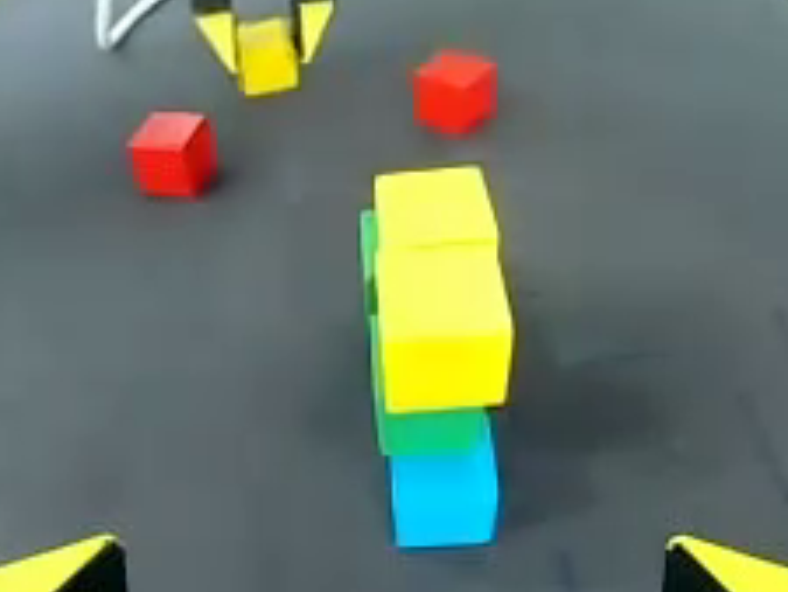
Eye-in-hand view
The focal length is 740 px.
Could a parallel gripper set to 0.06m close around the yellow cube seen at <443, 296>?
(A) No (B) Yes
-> B
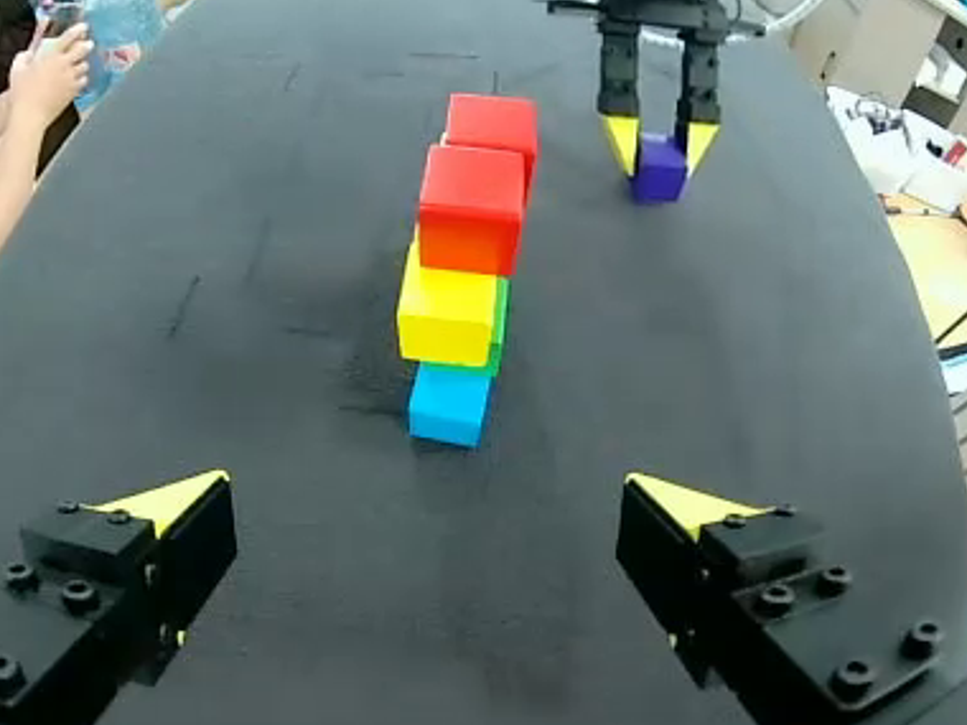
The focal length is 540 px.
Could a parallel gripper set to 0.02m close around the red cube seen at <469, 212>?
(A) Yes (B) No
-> B
